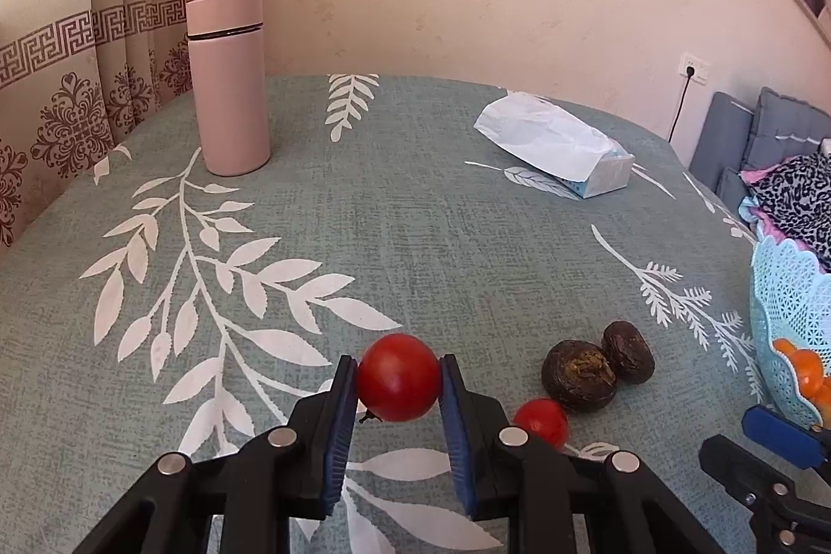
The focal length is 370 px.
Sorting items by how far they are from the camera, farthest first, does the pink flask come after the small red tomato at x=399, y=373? No.
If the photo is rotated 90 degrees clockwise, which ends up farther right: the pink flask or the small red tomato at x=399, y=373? The pink flask.
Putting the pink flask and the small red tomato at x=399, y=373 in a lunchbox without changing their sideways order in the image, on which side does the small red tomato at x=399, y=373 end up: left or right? Right.
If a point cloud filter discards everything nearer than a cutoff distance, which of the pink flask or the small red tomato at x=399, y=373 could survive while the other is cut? The pink flask.
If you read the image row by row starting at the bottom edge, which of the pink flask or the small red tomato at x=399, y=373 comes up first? The small red tomato.
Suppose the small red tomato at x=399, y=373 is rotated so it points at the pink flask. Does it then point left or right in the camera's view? Left.
